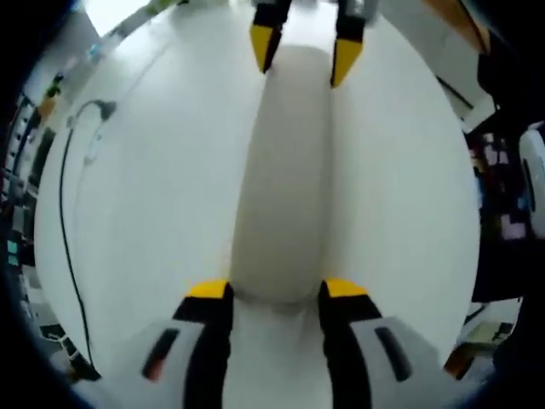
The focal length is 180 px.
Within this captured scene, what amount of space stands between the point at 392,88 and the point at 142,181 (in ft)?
1.04

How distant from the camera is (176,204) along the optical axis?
0.13 metres

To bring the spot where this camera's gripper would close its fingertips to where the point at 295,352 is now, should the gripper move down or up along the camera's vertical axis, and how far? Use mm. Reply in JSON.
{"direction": "down", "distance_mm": 71}

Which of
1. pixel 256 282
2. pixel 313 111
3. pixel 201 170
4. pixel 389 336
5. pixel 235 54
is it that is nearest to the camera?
pixel 389 336

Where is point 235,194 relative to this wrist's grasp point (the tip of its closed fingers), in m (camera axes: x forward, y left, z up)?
(0.010, 0.030, 0.056)

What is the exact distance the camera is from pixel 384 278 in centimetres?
11.8

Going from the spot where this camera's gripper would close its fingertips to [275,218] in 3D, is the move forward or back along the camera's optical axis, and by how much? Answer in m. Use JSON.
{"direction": "back", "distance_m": 0.026}

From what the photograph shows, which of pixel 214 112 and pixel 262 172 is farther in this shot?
pixel 214 112

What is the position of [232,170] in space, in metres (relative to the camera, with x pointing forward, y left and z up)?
(0.139, 0.036, 0.025)

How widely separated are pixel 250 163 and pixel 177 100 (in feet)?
0.48

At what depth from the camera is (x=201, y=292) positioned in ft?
0.26

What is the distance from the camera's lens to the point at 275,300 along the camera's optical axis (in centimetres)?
9.4

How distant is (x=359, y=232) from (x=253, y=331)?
0.373 ft

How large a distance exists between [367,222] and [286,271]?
7.8 cm

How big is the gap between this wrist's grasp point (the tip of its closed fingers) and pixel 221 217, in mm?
56

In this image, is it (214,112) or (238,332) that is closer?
(238,332)

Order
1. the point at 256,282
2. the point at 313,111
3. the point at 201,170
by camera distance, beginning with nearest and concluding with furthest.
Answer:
the point at 256,282
the point at 313,111
the point at 201,170

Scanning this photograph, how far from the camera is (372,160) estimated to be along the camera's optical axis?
14.0 cm

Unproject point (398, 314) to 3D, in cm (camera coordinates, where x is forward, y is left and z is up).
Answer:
(11.0, -11.0, -10.2)

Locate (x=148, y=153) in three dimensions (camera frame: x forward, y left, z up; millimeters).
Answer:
(145, 134, 50)

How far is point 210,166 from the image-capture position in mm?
140

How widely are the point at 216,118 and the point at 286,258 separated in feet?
0.46

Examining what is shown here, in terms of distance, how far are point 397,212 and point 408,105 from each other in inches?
6.01

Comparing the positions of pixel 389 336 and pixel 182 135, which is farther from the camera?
pixel 182 135

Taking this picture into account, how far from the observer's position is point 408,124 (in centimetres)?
15.2

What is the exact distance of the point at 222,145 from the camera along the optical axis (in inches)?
5.67

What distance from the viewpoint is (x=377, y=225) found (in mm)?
128
